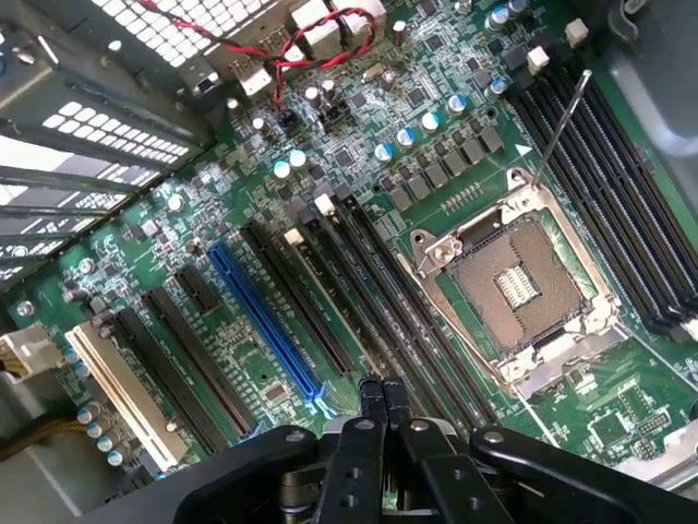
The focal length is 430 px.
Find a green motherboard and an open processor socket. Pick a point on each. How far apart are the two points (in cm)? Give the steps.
Green motherboard: at (164, 218), depth ~ 22.0 cm
Open processor socket: at (521, 286), depth ~ 21.6 cm
Difference across the image ~ 18.5 cm
Depth difference = 22.0 - 21.6 = 0.4 cm
Total distance = sqrt(difference across the image**2 + depth difference**2) = sqrt(18.5**2 + 0.4**2) = 18.5 cm
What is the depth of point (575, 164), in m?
0.207
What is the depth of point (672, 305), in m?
0.209
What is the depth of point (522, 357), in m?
0.217
